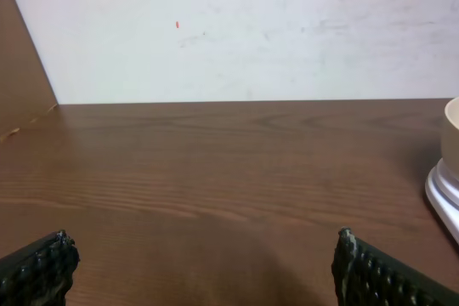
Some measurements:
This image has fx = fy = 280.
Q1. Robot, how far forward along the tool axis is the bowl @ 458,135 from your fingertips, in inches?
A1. It's 6.3 in.

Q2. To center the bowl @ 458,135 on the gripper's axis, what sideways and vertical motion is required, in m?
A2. It's 0.230 m to the right and 0.023 m down.

